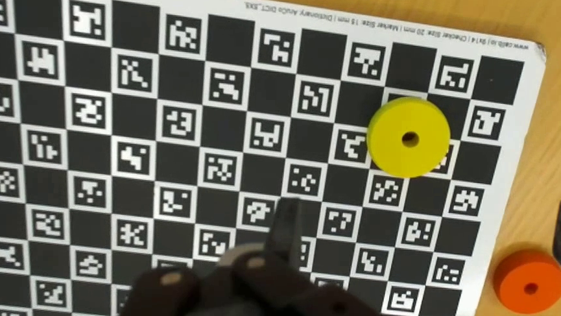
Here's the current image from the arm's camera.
- If the orange disc near 530,283 and the yellow circle near 408,131 were accidentally swapped, on which side of the yellow circle near 408,131 would the orange disc near 530,283 then be, left or right?
(a) right
(b) left
- b
- If a card slides sideways across the lens and the orange disc near 530,283 is still visible after the yellow circle near 408,131 is hidden, which side did the card come from, left or right?
(a) left
(b) right
- a
- If the items were listed from top to bottom as they appear in the image, would the yellow circle near 408,131 come before the orange disc near 530,283?
(a) yes
(b) no
- a
